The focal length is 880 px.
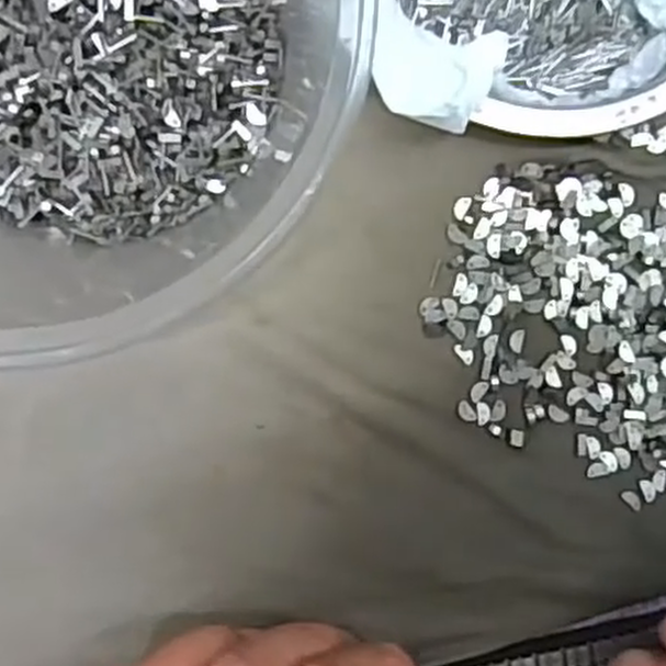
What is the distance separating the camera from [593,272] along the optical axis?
24.1 cm

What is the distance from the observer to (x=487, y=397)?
0.246 m

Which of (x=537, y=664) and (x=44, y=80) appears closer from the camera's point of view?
(x=44, y=80)

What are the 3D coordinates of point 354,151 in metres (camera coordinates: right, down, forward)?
(0.006, -0.050, 0.237)

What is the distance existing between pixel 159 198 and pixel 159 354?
0.139 ft

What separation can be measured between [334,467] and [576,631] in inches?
3.24

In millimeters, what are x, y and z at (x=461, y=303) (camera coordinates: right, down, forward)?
(36, -9, 242)

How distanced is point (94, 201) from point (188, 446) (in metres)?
0.070

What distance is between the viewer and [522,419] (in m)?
0.247

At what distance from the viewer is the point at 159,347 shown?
0.242 metres

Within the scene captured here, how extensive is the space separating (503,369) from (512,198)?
0.158ft

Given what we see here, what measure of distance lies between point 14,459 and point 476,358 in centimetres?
12.9

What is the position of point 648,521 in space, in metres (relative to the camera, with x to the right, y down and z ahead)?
(0.091, 0.054, 0.250)

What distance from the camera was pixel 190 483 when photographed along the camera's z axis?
0.818 feet

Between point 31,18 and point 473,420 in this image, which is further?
point 473,420

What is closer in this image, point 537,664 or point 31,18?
point 31,18

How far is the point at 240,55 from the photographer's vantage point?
9.11 inches

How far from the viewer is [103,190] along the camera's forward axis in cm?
23.6

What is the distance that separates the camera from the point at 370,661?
0.689 feet

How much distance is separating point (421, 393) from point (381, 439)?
1.7 centimetres

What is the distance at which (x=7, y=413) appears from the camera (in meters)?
0.246
